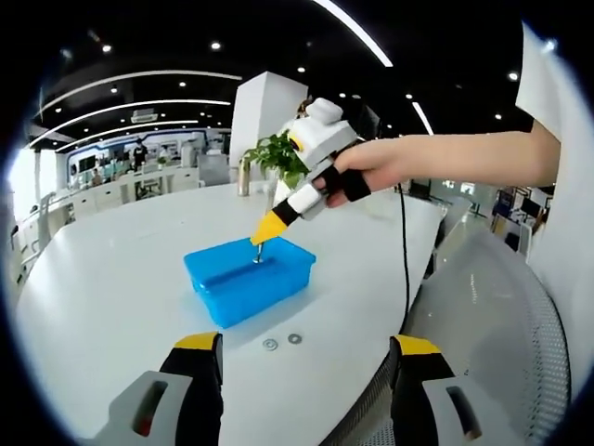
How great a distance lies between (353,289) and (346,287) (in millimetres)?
11

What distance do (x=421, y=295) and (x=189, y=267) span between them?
379 mm

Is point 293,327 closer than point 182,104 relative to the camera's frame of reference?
Yes

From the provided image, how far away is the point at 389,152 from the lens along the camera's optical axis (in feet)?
0.62

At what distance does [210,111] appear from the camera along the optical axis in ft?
12.28

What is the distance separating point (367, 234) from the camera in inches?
21.66

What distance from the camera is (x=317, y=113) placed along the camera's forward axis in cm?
19.8

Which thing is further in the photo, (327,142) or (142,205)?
(142,205)

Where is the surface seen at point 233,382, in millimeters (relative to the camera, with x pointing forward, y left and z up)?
(147, 74, -139)

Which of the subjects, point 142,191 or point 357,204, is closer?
point 357,204

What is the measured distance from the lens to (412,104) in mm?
2564

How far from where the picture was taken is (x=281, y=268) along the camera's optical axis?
34.5 centimetres

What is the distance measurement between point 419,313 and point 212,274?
0.34 meters

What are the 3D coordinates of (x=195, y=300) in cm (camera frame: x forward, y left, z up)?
(24.2, 16.4, -8.6)

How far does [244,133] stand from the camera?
2.70m

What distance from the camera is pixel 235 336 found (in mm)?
202

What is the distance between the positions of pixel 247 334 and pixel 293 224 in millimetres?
391
